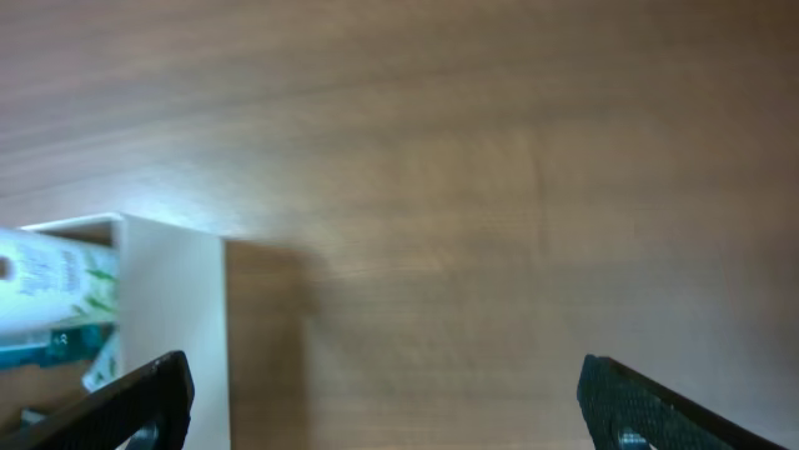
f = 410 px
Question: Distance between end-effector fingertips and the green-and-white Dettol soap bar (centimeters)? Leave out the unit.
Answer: 22.4

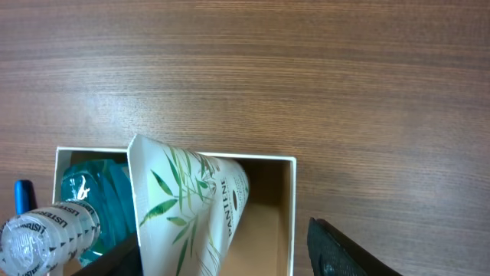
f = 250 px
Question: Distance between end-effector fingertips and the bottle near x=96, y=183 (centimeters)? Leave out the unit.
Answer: 11.1

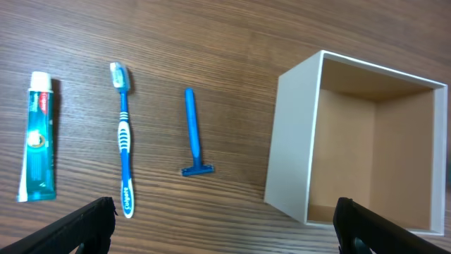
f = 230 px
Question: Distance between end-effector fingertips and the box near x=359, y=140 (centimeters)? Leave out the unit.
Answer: 35.1

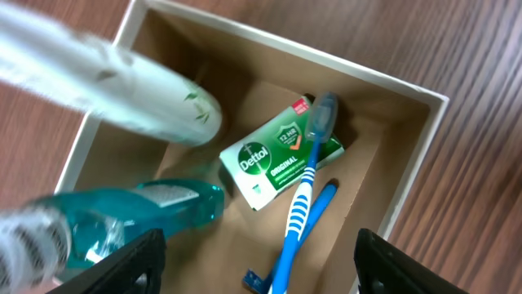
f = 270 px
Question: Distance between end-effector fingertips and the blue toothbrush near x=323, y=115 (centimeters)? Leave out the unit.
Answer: 12.5

